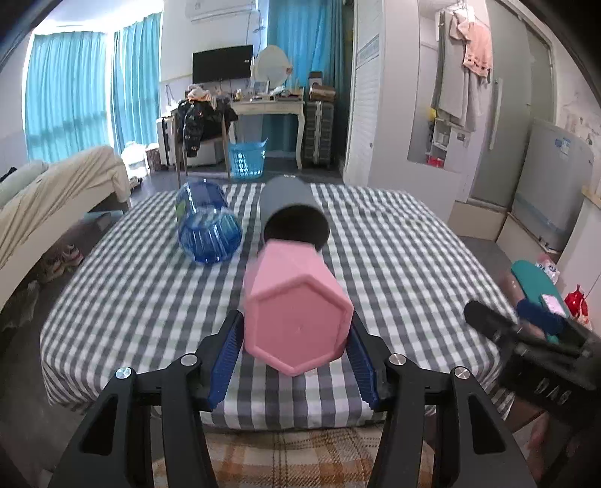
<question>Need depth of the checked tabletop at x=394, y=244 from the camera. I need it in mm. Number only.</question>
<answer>286</answer>
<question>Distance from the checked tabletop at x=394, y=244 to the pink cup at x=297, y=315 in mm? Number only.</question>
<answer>237</answer>
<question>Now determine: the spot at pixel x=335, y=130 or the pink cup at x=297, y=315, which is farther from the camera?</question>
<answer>spot at pixel x=335, y=130</answer>
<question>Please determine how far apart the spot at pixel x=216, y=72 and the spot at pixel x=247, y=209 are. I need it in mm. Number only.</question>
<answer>2603</answer>
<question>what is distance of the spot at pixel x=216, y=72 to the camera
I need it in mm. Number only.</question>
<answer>1848</answer>
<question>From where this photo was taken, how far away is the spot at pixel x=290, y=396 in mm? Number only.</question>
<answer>135</answer>
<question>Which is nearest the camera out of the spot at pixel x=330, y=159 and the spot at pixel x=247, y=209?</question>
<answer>spot at pixel x=247, y=209</answer>
